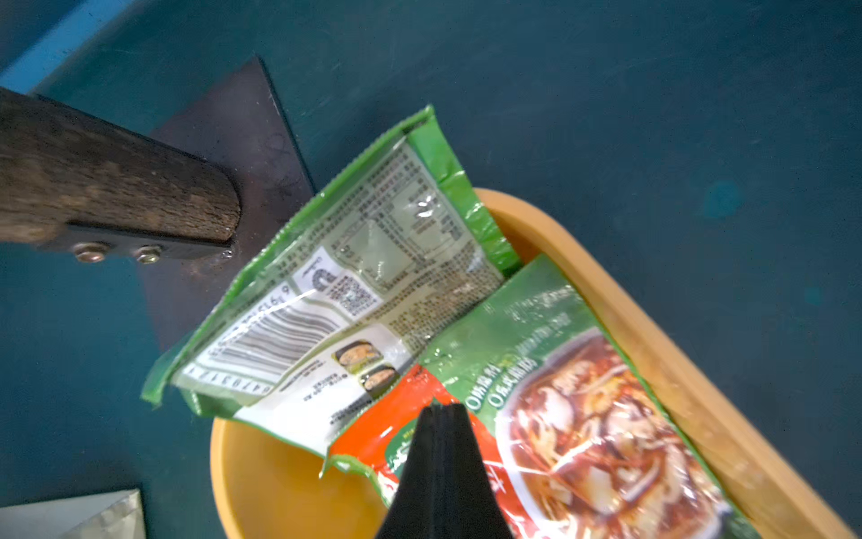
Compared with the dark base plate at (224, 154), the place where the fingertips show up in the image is lower.
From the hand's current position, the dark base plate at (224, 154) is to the left.
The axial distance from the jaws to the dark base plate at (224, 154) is 146 mm.
